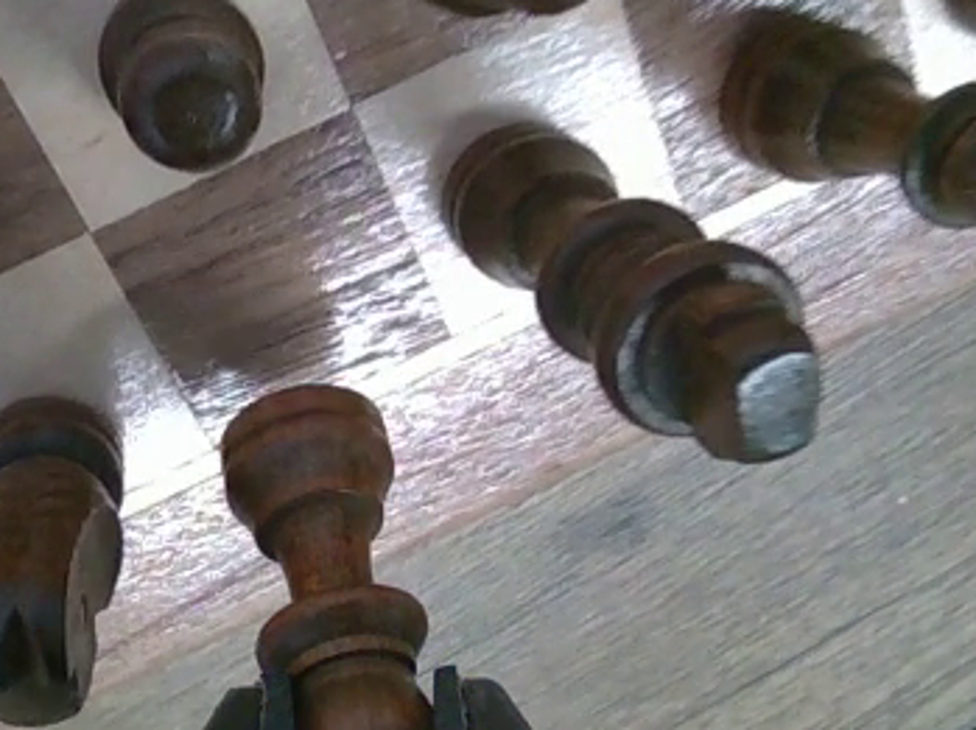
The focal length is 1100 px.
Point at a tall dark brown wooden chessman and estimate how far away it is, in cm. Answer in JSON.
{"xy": [817, 104], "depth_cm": 11.0}
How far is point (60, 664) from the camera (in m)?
0.09
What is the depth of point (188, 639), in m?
0.14
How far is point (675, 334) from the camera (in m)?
0.08
